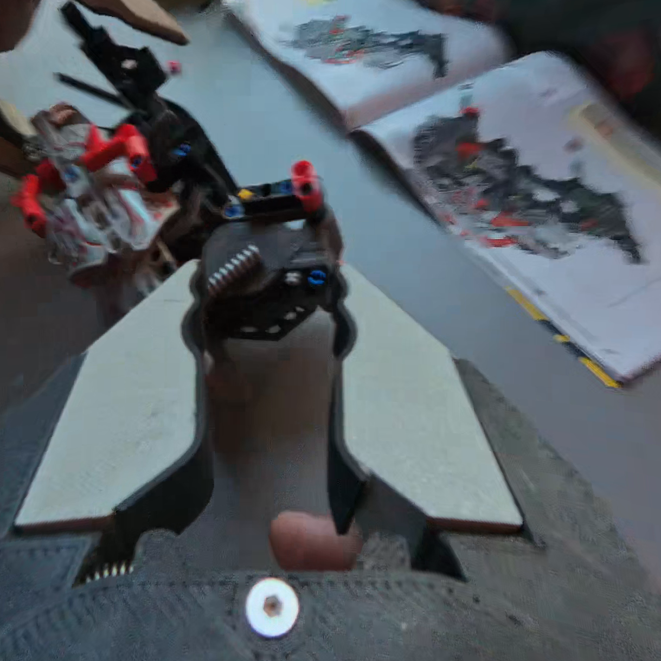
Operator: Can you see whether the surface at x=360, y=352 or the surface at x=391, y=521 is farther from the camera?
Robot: surface at x=360, y=352
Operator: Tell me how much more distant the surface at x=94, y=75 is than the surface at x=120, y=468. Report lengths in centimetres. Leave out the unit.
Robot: 23.6
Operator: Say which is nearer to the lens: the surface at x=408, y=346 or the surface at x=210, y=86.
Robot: surface at x=408, y=346
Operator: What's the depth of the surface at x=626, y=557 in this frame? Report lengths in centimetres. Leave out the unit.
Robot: 6.7
